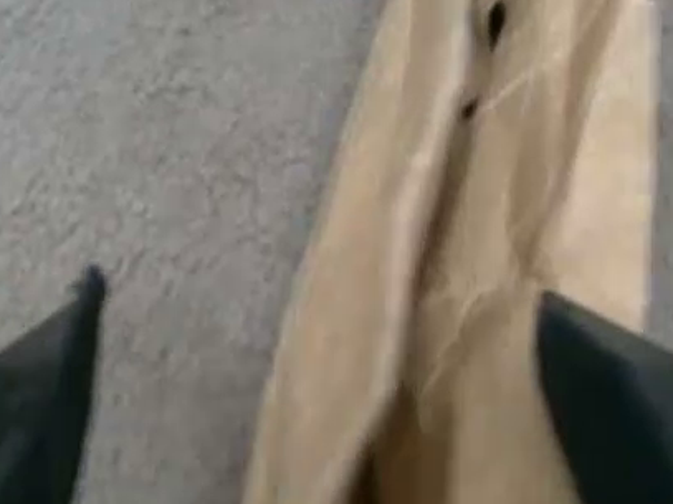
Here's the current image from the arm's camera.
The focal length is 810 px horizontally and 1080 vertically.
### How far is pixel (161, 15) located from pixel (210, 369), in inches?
3.4

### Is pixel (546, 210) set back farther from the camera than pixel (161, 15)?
no

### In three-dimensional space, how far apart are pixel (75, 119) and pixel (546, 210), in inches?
4.9

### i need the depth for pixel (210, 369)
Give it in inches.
7.2

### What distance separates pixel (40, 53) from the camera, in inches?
8.7

